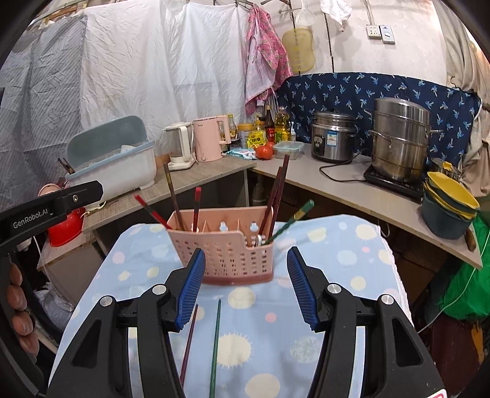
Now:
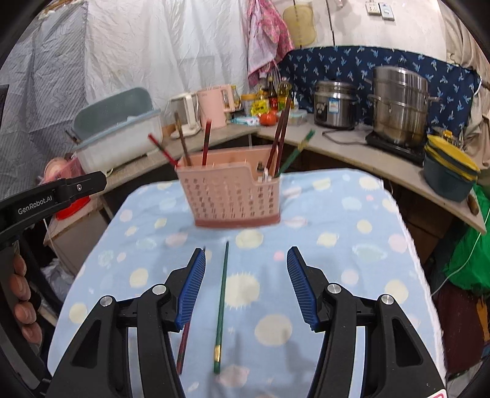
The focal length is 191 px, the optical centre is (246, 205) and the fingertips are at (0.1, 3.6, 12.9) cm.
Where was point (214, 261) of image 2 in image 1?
[206, 319]
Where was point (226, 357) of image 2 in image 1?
out of view
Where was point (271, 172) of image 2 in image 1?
[265, 234]
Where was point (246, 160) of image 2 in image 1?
[239, 220]
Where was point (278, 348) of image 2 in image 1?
out of view
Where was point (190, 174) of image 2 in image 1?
[181, 236]
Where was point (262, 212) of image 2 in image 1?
[255, 271]
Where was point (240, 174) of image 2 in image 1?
[233, 240]
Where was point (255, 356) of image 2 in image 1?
out of view
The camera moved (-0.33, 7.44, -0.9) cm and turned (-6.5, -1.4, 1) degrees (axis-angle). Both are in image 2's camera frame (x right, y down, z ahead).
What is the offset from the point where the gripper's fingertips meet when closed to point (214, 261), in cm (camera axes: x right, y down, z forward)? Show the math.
Same point in image 1: (206, 319)
Lens distortion: too large to triangulate
Depth by eye ≈ 33.1 cm
Right of the camera ≈ -5.8 cm
Down from the camera ≈ 10.0 cm
Offset = (right, down, depth) − fingertips = (-5.8, 10.0, 33.1) − (0.1, 3.6, 12.9) = (-5.9, 6.4, 20.2) cm
Would the fingertips close on that exact spot? no
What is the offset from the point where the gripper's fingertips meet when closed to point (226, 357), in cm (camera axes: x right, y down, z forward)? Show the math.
Same point in image 1: out of view, so can't triangulate
Depth by eye ≈ 19.2 cm
Right of the camera ≈ -2.6 cm
Down from the camera ≈ 20.0 cm
Offset = (right, down, depth) − fingertips = (-2.6, 20.0, 19.2) − (0.1, 3.6, 12.9) = (-2.7, 16.4, 6.3) cm
Would the fingertips close on that exact spot? no
